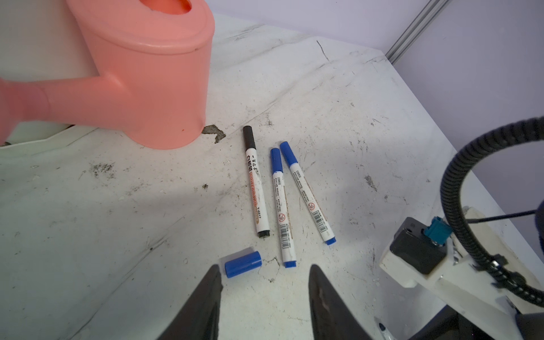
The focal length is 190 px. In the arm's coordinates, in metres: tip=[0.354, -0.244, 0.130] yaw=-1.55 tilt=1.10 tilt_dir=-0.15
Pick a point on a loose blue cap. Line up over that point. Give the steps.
Loose blue cap: pixel (243, 263)
Spot straight below the gripper: (228, 293)
Error right in the image ≈ 0.010 m
Error up in the image ≈ 0.022 m
Image right, in the arm's axes = (cos(yaw), sin(yaw)) = (cos(-1.55), sin(-1.55)) = (0.021, -1.000)
Image up, in the arm's axes = (-sin(yaw), cos(yaw)) = (1.000, 0.021)
Move = error right · image right + error up · image up = 0.010 · (0.021, -1.000) + 0.022 · (1.000, 0.021) = (0.022, -0.010) m
Target = tip + move = (0.354, -0.244) + (0.022, -0.010) = (0.376, -0.254) m
Distance to move = √(0.022² + (-0.010)²) = 0.024 m
Lined up to begin with (within 0.02 m)? 0.024 ≥ 0.02, so no
